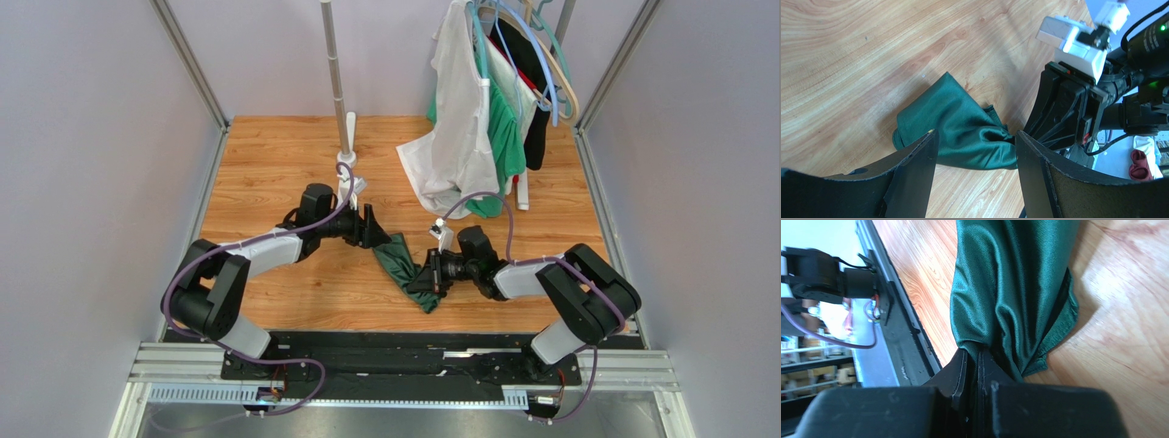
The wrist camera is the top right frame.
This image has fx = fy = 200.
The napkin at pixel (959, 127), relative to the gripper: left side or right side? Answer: left
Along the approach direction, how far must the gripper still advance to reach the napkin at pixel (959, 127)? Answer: approximately 4.9 cm
